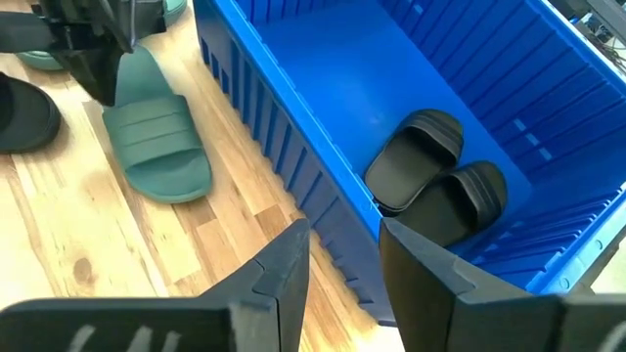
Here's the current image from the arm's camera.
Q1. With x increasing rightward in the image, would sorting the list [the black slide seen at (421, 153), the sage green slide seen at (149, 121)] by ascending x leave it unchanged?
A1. no

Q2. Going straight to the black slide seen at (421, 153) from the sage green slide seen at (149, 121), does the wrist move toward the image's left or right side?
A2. right

